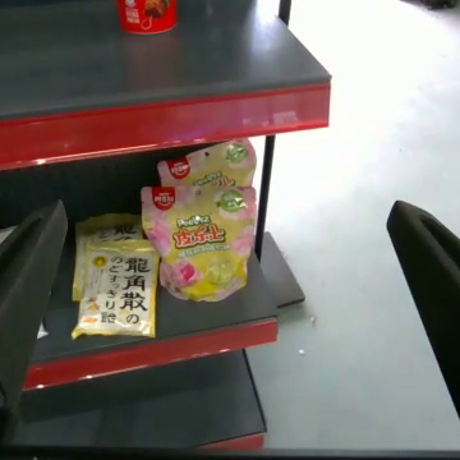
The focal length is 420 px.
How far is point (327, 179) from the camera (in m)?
1.757
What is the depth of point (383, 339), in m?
1.264
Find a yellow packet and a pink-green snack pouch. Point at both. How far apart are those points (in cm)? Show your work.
Yellow packet: at (119, 302), depth ≈ 70.6 cm
Pink-green snack pouch: at (198, 219), depth ≈ 64.5 cm
Gap across the image ≈ 19.0 cm
Depth gap = 70.6 - 64.5 = 6.1 cm
Distance = sqrt(gap across the image^2 + depth gap^2) = sqrt(19.0^2 + 6.1^2) = 20.0 cm
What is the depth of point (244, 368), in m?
1.081
